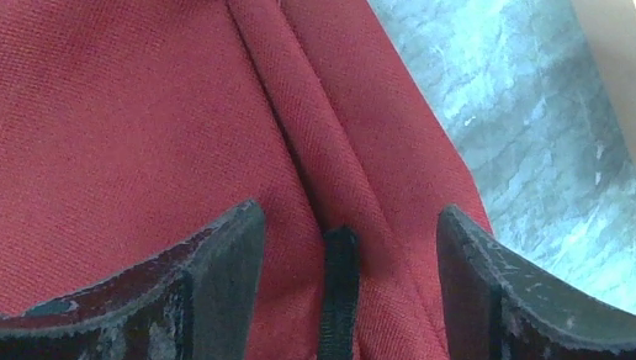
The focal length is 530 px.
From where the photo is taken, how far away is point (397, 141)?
174mm

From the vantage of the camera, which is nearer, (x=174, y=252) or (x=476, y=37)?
(x=174, y=252)

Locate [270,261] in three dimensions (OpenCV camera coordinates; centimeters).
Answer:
(-1.5, 2.6, 17.5)

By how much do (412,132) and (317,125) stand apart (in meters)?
0.03

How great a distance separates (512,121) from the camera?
10.05 inches

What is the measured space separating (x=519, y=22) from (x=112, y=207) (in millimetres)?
197

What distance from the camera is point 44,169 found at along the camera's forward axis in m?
0.16

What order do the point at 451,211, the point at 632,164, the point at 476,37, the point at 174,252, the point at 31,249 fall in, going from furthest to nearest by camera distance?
the point at 632,164 > the point at 476,37 > the point at 31,249 > the point at 451,211 > the point at 174,252

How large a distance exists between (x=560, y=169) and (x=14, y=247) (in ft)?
0.78

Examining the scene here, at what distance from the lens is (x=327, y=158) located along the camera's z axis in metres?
0.17

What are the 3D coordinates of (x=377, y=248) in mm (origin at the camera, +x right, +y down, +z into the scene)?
(20, 22, 174)

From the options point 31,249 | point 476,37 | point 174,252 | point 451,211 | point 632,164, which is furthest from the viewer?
point 632,164

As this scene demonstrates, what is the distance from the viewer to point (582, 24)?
9.88 inches

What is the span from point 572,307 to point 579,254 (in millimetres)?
231

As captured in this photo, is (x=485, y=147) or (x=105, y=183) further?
(x=485, y=147)

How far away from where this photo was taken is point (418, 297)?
0.17m

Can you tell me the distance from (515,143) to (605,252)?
8.6 cm

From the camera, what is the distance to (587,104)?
0.26 m

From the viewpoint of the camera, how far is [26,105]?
0.16 m

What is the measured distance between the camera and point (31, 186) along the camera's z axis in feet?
0.53

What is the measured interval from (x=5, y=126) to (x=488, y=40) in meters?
0.20

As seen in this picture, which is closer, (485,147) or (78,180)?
(78,180)

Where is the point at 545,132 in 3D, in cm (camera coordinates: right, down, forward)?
(11.6, -2.4, 26.0)
